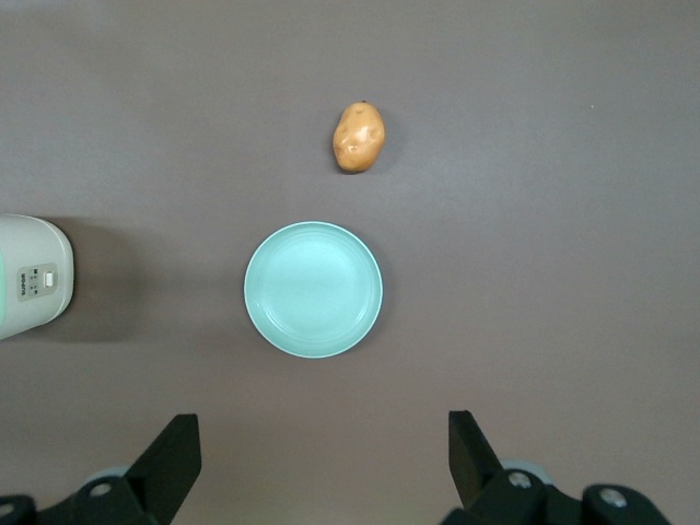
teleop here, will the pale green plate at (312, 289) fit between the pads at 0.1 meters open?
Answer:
No.
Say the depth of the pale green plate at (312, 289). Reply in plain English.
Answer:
Measured from the camera, the pale green plate at (312, 289) is 0.616 meters away.
